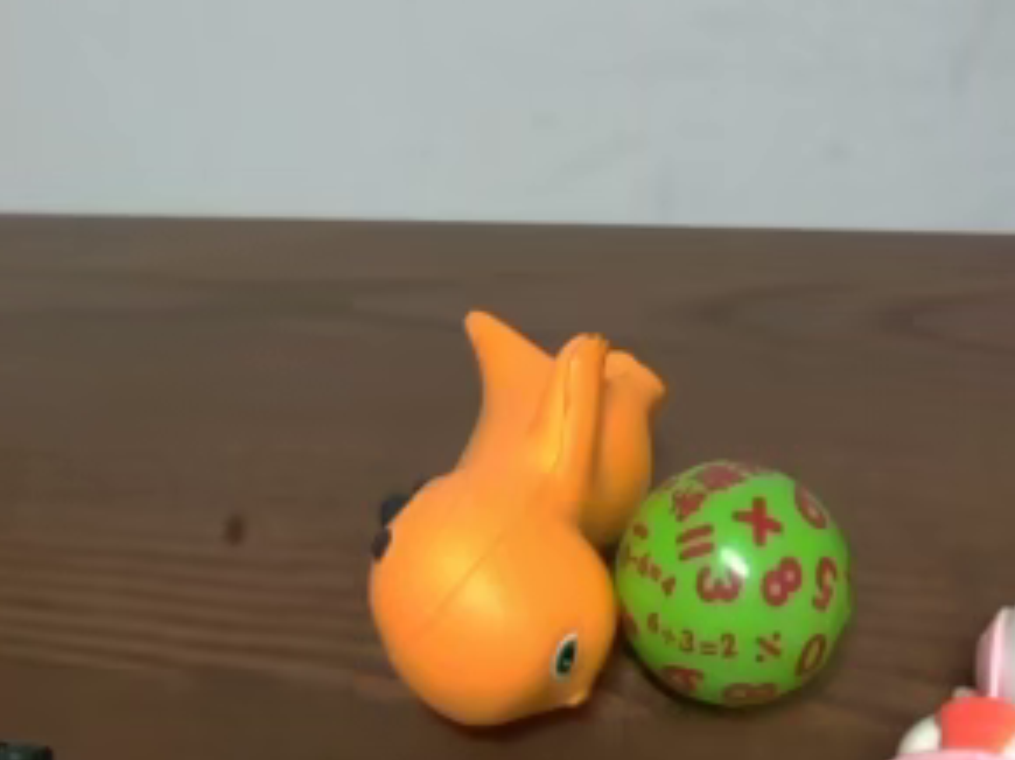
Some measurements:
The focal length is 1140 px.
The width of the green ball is 6.2cm.
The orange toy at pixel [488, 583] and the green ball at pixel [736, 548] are 6.5cm apart.
